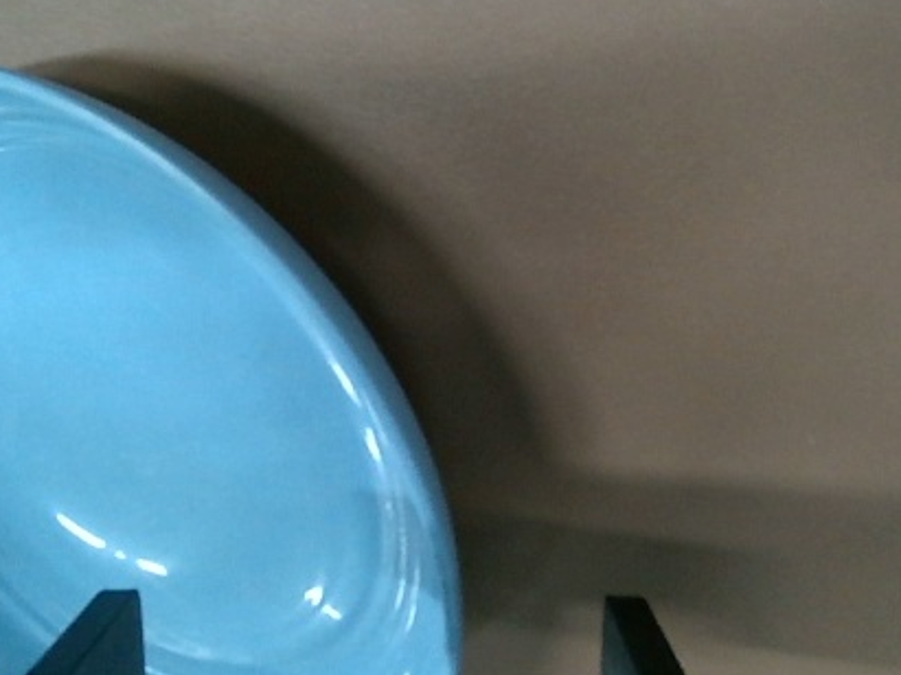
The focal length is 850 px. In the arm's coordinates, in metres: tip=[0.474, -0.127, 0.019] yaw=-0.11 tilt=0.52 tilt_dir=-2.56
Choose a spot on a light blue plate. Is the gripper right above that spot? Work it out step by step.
Light blue plate: pixel (62, 375)
Going straight down, the gripper lands at: (414, 566)
Offset right in the picture ~ -0.098 m
Offset up in the picture ~ 0.021 m
Picture right, in the arm's axes = (cos(yaw), sin(yaw)) = (cos(-0.11), sin(-0.11)) = (0.994, -0.110)
Picture up, in the arm's axes = (-sin(yaw), cos(yaw)) = (0.110, 0.994)
Move = offset right * picture right + offset up * picture up = -0.098 * (0.994, -0.110) + 0.021 * (0.110, 0.994) = (-0.095, 0.032) m
Target = tip + move = (0.474, -0.127) + (-0.095, 0.032) = (0.379, -0.095) m
Length of the move = sqrt((-0.095)**2 + 0.032**2) = 0.100 m
Lined up (within 0.02 m)? 0.100 >= 0.02, so no
